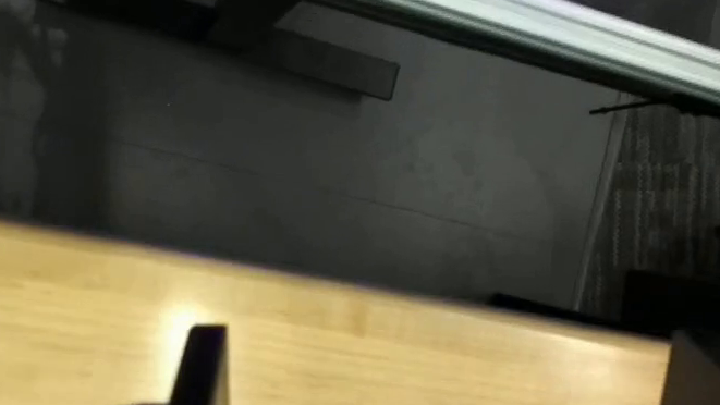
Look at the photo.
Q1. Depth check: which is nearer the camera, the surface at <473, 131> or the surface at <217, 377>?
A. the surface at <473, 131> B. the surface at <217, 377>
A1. B.

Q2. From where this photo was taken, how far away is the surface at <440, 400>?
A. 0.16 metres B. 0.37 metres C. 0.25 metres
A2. B.

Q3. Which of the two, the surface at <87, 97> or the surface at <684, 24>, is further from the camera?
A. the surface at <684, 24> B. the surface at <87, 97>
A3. B.

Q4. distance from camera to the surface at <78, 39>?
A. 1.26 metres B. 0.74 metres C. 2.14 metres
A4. A.

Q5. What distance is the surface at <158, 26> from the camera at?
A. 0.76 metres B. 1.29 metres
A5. B.

